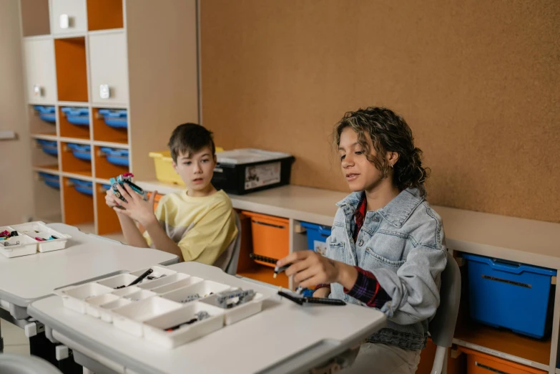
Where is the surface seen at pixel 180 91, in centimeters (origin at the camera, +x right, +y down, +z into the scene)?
(-58, -56, 313)

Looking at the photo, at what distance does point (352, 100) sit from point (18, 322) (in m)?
1.76

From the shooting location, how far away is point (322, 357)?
0.98 metres

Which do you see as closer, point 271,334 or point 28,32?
point 271,334

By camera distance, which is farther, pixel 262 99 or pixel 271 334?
pixel 262 99

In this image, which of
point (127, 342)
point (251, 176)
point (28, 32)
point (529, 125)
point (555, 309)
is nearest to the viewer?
point (127, 342)

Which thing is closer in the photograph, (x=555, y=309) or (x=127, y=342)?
(x=127, y=342)

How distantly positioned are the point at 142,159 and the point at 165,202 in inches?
35.3

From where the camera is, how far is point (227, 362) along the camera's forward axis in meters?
0.93

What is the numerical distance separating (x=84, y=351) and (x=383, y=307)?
0.66m

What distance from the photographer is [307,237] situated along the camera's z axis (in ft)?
7.52

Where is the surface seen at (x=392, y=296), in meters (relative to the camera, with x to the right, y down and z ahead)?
(0.26, 0.25, 1.24)

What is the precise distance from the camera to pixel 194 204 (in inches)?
80.7

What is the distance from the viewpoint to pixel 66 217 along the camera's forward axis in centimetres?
339

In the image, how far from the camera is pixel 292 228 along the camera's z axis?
230 centimetres

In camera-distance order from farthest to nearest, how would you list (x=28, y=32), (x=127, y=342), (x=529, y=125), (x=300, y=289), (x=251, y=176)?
1. (x=28, y=32)
2. (x=251, y=176)
3. (x=529, y=125)
4. (x=300, y=289)
5. (x=127, y=342)

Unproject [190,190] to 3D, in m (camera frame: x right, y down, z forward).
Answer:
(-0.35, 0.02, 2.10)

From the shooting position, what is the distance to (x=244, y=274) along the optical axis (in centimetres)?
264

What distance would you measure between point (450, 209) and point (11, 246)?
5.57 feet

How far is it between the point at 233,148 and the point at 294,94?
0.55 meters

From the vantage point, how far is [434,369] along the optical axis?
1455 mm

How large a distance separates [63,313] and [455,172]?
5.67ft

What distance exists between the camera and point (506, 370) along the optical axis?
179 cm
